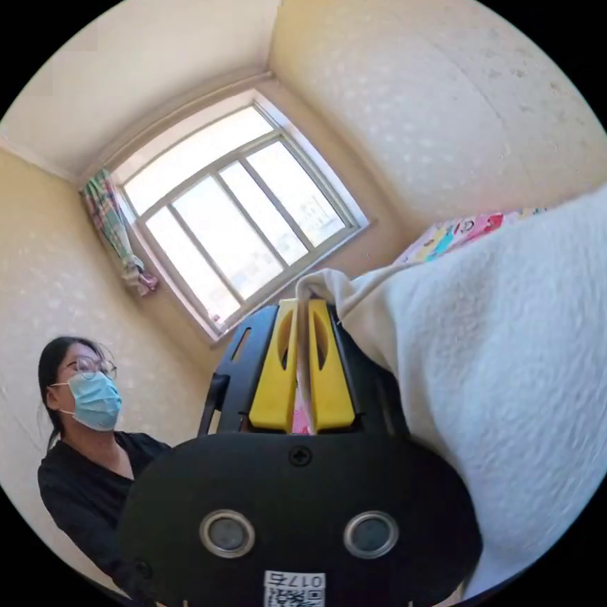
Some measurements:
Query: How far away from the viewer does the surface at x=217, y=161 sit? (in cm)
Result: 153.8 centimetres
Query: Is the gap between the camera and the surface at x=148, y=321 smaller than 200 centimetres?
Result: Yes
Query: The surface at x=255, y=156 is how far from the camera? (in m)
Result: 1.657 metres
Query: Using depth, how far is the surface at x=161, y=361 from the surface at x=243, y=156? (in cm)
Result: 203.5 centimetres
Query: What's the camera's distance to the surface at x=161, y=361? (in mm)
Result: 1240 millimetres
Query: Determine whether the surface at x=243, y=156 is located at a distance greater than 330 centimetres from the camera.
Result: No
